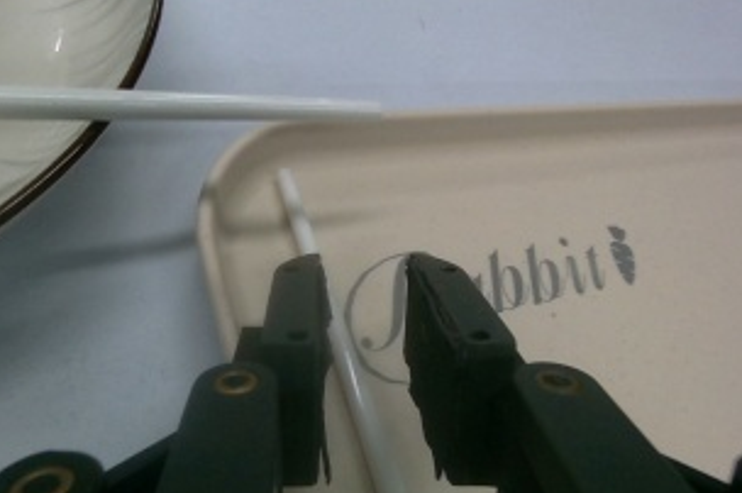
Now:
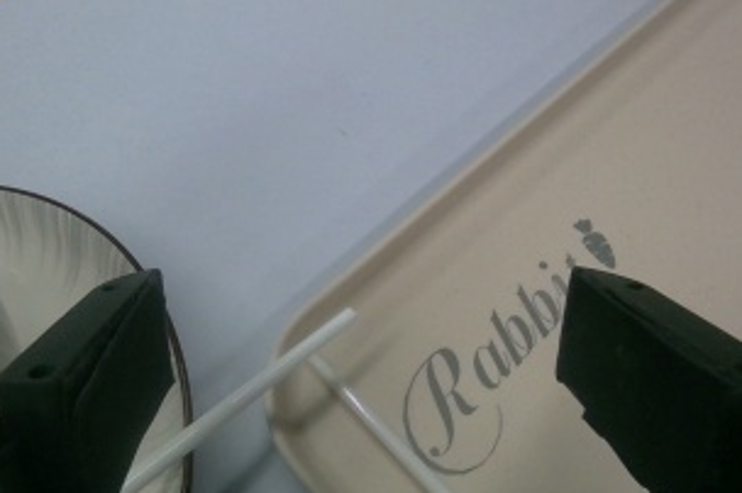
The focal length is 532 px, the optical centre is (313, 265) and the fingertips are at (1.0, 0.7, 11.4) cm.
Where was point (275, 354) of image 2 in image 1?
[247, 138]
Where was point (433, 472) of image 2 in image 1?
[354, 360]
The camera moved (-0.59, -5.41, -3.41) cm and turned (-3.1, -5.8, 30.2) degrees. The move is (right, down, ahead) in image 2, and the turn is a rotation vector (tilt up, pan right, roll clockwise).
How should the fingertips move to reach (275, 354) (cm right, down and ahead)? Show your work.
Match in image 1: (247, 138)
Lens distortion: small
Without the rotation = (247, 138) rotated by (3.1, 5.8, -30.2) degrees = (236, 147)
Parallax in y = 147 - 354 = -207 px
Pixels from centre = 147 - 265 = -118 px
Depth = (focal length · move down - pixels from centre · move ahead) / parallax = (532 · (-5.41) - (-118) · (-3.41)) / (-207) = (-2878.12 - 402.38) / (-207) = -3280.5 / (-207) = 15.8 cm
Right of the camera = (x - centre x) · depth / focal length = (275 - 313) · 15.8 / 532 = -1.1 cm
Down from the camera = (y - centre y) · depth / focal length = (354 - 265) · 15.8 / 532 = 2.6 cm
From the fingertips = (right, down, depth) - fingertips = (-1.1, 2.6, 15.8) - (1.0, 0.7, 11.4) = (-2.1, 1.9, 4.4) cm
Is that point where the fingertips would close? no
